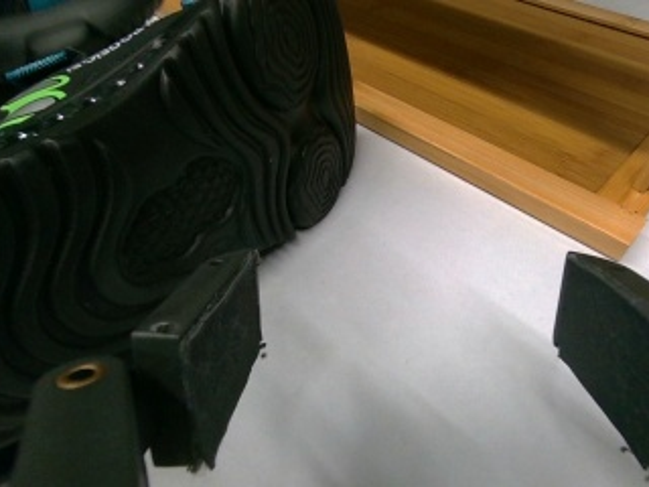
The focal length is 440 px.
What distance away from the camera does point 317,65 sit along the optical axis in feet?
0.501

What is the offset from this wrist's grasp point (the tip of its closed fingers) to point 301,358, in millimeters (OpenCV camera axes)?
(-26, 30, 31)

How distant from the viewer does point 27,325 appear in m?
0.101

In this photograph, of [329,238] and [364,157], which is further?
[364,157]

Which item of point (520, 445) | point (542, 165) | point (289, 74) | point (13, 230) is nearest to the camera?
point (13, 230)

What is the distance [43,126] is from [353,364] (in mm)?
103

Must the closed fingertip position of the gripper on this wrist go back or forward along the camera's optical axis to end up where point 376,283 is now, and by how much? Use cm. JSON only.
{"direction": "forward", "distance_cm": 4.9}

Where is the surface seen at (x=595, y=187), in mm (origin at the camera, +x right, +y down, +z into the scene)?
(118, -24, 181)

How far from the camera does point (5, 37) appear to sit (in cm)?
22.9

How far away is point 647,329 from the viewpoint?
67mm

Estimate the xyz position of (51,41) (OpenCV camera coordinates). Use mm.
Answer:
(-134, -100, 229)

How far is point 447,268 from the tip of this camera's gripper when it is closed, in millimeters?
58

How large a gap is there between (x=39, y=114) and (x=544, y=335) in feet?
0.513

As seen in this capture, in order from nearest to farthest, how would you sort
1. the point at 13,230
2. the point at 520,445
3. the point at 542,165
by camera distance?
the point at 13,230
the point at 520,445
the point at 542,165

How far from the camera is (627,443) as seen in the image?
0.238 ft

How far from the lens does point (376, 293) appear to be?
0.157m

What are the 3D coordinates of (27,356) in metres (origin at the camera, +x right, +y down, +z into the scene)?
(-0.065, 0.025, 0.104)

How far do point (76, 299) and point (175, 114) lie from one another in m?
0.050

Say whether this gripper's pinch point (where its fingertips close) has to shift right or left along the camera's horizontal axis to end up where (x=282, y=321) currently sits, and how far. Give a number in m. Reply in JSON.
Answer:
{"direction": "left", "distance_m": 0.033}

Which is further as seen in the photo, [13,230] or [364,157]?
[364,157]

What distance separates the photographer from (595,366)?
8.3cm

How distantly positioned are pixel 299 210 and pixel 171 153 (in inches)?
2.35

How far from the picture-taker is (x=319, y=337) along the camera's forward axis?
147 mm

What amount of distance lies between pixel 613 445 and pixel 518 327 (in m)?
0.043

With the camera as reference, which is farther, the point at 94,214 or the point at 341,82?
the point at 341,82

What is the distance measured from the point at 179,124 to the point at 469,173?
0.416 ft

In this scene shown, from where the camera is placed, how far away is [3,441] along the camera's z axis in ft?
0.306
